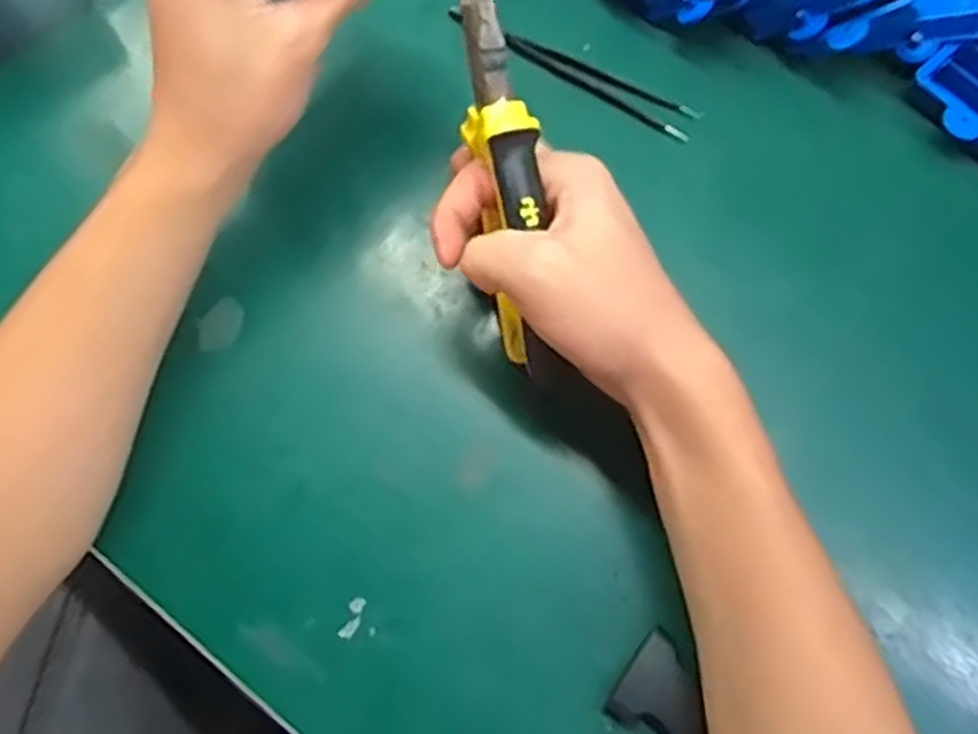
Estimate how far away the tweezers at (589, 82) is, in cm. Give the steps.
Edge pixels: (506, 34), (695, 120)
Real size parallel to the image plane ≈ 10.1 cm
Size in pixels = √((695 - 506)² + (120 - 34)²) = 208 px
Focal length ≈ 880 px
Depth = focal length × real size / size in pixels = 880 × 10.1 / 208 = 42.7 cm
